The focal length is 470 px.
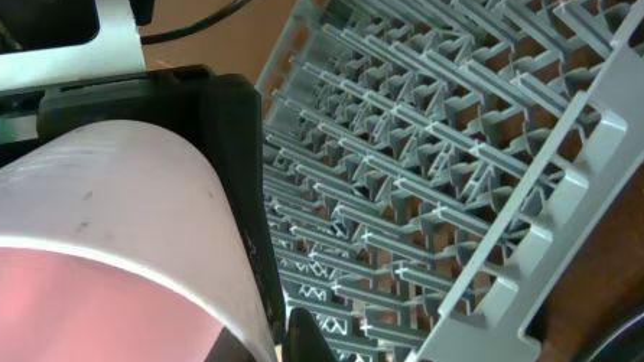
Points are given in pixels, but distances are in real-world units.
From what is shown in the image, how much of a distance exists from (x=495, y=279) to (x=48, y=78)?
30.0 centimetres

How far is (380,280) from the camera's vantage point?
1.625ft

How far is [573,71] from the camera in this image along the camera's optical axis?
388 millimetres

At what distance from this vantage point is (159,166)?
0.10 metres

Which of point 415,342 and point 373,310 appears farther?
point 373,310

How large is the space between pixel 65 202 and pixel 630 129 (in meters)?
0.33

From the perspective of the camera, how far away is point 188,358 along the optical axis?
108 millimetres

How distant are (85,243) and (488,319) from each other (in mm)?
318

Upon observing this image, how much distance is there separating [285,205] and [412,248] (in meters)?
0.22

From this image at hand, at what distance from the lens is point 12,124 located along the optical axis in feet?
0.45

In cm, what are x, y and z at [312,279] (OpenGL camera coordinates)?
(-1.3, -11.6, -56.3)

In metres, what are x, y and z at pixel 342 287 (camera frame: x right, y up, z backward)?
(0.021, -0.114, -0.515)

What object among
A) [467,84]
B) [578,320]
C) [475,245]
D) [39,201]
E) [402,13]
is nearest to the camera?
[39,201]

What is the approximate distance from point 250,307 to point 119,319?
52mm

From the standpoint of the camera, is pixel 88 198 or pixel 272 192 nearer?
pixel 88 198

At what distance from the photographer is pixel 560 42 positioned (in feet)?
1.34

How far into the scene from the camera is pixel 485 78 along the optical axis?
425 mm

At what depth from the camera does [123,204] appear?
7.3cm

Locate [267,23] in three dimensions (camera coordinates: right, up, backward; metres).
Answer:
(-0.100, 0.290, -0.845)

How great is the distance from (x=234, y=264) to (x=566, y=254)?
0.30 m

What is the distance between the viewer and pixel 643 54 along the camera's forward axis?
0.29 m

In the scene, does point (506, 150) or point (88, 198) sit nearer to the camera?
point (88, 198)

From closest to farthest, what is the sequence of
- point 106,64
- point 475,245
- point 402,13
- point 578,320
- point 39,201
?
point 39,201
point 106,64
point 578,320
point 475,245
point 402,13
